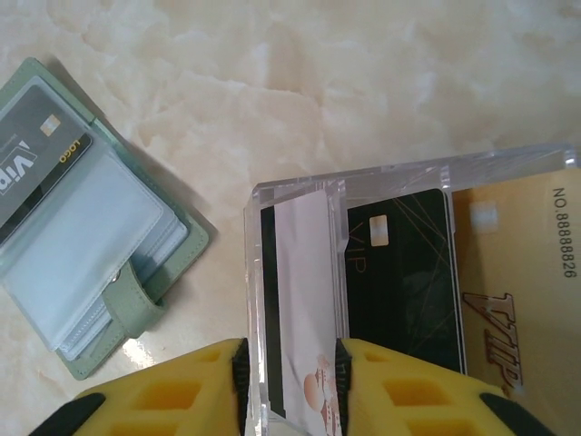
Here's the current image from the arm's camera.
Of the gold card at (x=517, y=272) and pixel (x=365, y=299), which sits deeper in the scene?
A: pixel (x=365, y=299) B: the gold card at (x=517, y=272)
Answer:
A
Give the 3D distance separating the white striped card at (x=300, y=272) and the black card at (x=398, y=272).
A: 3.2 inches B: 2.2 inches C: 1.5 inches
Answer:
C
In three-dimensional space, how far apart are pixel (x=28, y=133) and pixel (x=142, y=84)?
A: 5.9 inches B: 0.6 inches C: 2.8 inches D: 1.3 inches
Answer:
C
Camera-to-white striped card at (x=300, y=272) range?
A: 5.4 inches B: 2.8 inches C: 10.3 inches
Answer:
A
